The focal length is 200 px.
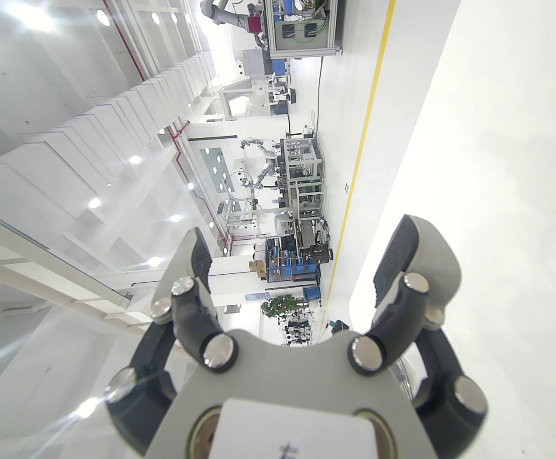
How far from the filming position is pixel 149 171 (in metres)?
4.030

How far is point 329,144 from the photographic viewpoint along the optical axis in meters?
3.643

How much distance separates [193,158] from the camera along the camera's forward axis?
5.890m

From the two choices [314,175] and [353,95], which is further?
[314,175]

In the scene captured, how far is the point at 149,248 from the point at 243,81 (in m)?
5.055

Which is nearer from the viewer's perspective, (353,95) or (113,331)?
(353,95)

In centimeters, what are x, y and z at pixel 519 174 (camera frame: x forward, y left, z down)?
(18.1, -21.0, -3.7)

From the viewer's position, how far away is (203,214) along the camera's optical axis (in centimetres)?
630.4

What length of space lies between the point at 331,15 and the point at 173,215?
505.3cm

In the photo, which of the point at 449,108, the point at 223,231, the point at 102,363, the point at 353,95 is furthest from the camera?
the point at 223,231

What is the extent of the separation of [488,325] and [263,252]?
609.4 cm

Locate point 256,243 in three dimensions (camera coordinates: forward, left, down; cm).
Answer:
(655.4, 128.8, 98.7)

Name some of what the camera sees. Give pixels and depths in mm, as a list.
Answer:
- white tabletop (477,173): 220 mm

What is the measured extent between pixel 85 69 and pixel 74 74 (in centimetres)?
23.7

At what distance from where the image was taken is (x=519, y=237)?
18.6 cm

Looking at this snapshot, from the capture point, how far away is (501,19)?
179 millimetres

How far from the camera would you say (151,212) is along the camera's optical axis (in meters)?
4.264

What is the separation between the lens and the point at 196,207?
5925mm
